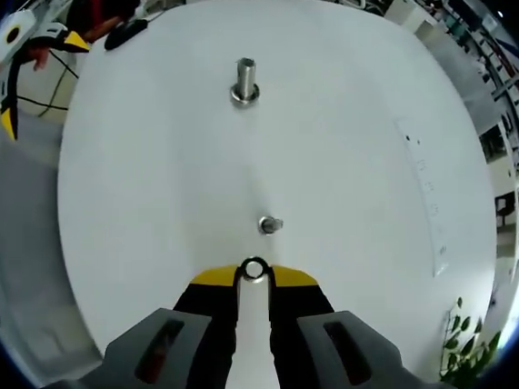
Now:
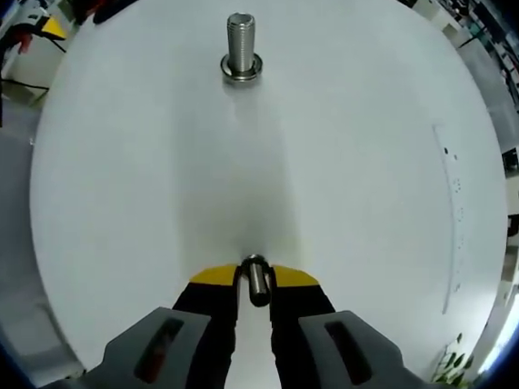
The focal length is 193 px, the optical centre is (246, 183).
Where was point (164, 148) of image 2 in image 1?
[194, 153]
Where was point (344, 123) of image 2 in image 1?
[319, 127]
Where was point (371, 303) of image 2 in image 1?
[361, 258]
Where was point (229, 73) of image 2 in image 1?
[237, 98]
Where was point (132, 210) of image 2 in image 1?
[171, 199]
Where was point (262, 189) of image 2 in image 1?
[267, 176]
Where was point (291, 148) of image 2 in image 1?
[283, 147]
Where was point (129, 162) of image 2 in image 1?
[166, 164]
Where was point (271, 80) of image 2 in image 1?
[265, 100]
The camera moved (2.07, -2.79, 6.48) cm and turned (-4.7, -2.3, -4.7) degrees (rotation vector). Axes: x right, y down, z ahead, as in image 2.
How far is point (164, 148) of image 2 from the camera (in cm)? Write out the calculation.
In image 1: (194, 153)
Lens distortion: too large to triangulate
Depth by eye: about 14.8 cm
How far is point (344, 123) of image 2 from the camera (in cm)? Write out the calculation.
In image 1: (319, 127)
Lens distortion: too large to triangulate
Depth by eye: about 15.4 cm
